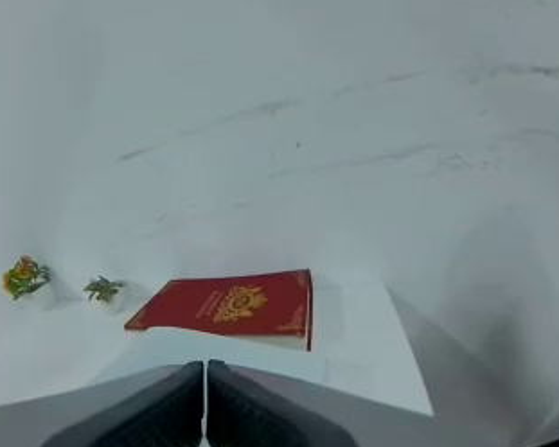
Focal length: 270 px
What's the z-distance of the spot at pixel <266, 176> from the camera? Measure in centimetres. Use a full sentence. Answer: The camera is separated from the spot at pixel <266, 176> by 43.2 centimetres.
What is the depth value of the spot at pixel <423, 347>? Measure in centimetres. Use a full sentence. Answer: Seen from the camera, the spot at pixel <423, 347> lies at a depth of 49.4 centimetres.
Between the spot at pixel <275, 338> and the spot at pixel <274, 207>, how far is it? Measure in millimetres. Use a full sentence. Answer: The vector from the spot at pixel <274, 207> to the spot at pixel <275, 338> has a length of 212 millimetres.
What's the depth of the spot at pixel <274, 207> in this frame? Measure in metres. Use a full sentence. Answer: From the viewpoint of this photo, the spot at pixel <274, 207> is 0.447 metres away.
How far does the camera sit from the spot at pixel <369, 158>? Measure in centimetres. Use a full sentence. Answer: The distance from the camera to the spot at pixel <369, 158> is 41.0 centimetres.
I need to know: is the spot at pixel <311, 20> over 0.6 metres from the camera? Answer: no
